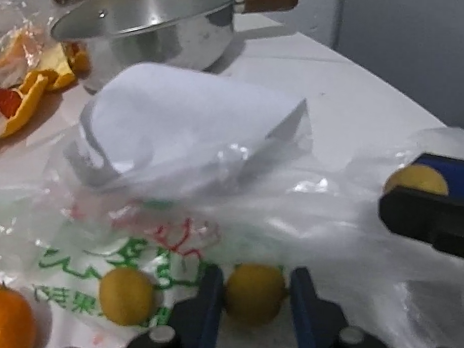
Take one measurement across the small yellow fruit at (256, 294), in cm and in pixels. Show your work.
Real size ≈ 2.6 cm
Opposite edges: (256, 263), (256, 327)
Size in pixels = 327 - 263 = 64 px
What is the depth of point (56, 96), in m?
0.24
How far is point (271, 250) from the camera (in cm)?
13.8
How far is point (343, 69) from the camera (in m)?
0.27
